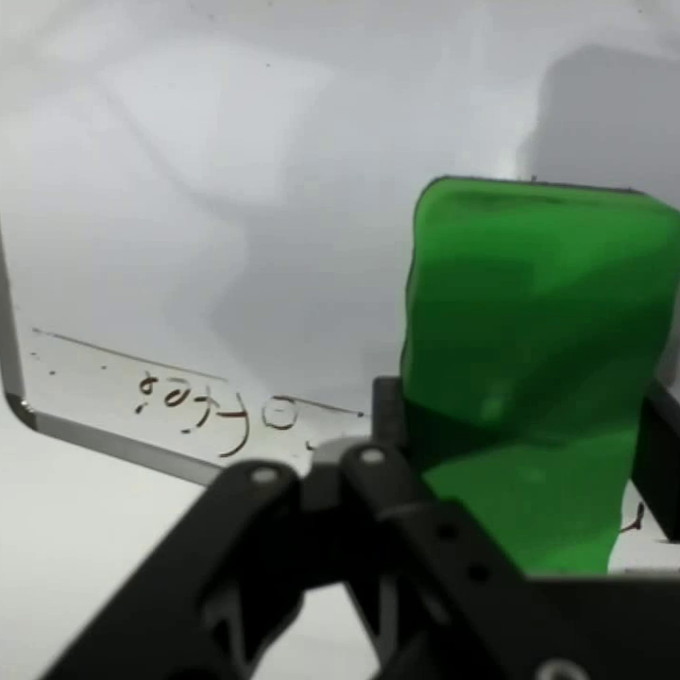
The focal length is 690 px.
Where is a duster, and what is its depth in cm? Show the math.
Location: (544, 283)
Opposite edges: (401, 363), (646, 390)
Size in pixels = sqrt((646 - 401)^2 + (390 - 363)^2) = 246 px
Actual size ≈ 5.3 cm
Depth = focal length * actual size / size in pixels = 690 * 5.3 / 246 = 14.9 cm
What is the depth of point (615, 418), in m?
0.153
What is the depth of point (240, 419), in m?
0.314
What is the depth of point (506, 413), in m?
0.151
